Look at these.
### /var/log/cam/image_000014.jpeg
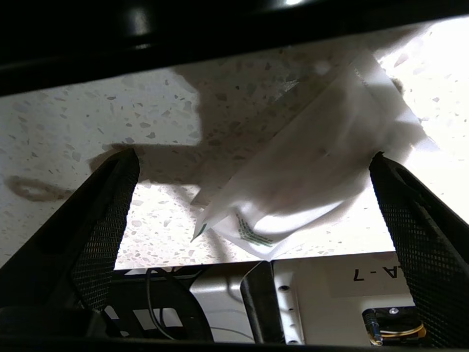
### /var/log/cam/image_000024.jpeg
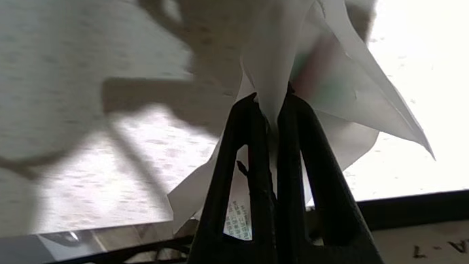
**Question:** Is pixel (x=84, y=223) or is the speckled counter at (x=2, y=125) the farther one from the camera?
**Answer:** Pixel (x=84, y=223)

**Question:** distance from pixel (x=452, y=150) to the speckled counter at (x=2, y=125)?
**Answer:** 20.9 centimetres

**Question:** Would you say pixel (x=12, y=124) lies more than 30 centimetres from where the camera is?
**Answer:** No

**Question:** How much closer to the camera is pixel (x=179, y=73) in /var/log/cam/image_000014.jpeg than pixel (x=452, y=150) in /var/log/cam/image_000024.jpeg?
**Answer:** 10.3 centimetres

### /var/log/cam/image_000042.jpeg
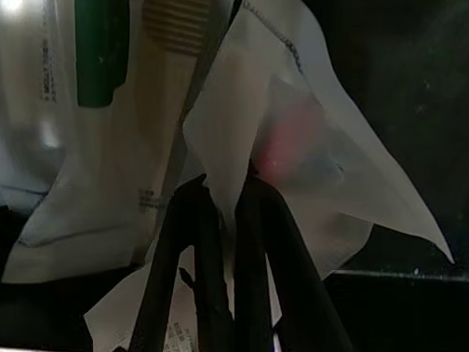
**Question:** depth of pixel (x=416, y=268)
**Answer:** 20.9 centimetres

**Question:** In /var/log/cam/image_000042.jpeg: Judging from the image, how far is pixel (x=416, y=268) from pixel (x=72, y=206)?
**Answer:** 11.8 centimetres

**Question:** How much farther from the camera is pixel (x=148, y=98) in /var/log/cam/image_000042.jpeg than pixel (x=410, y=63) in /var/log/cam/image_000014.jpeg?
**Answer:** 7.1 centimetres

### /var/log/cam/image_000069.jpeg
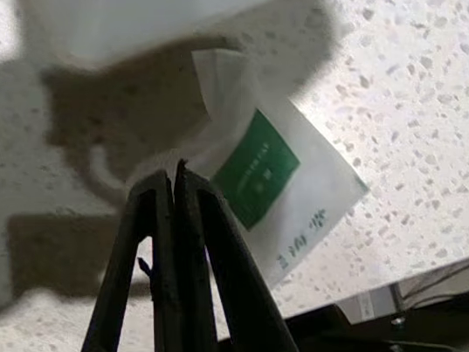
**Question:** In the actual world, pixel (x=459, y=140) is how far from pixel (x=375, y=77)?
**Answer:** 4.3 centimetres

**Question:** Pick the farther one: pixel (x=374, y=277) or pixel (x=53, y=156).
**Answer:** Pixel (x=374, y=277)

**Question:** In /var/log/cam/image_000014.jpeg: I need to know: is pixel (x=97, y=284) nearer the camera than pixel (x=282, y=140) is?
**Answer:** Yes

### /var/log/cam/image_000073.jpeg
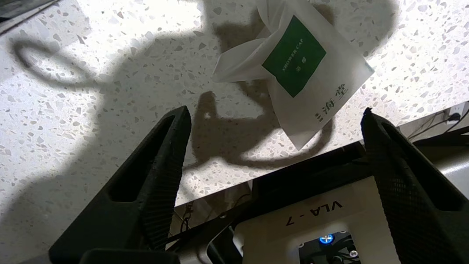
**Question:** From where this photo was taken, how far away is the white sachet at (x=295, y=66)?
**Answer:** 13.6 centimetres

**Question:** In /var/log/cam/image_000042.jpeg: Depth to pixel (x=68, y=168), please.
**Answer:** 15.5 centimetres

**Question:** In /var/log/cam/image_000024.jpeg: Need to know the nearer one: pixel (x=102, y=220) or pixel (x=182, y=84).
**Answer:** Pixel (x=182, y=84)

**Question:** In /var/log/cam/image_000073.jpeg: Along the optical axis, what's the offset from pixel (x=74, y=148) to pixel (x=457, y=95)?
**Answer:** -3.2 centimetres

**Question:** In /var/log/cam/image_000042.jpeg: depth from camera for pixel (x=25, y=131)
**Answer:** 17.1 centimetres

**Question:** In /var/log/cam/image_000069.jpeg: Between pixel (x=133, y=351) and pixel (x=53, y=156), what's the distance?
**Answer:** 9.6 centimetres

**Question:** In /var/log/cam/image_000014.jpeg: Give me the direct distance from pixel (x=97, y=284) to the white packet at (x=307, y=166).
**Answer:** 8.7 centimetres

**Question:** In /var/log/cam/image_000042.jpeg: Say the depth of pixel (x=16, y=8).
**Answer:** 15.5 centimetres

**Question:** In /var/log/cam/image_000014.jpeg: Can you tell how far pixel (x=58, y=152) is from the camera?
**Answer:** 12.9 centimetres

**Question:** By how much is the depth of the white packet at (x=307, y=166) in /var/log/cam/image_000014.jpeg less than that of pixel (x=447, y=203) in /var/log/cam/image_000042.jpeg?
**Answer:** 7.0 centimetres

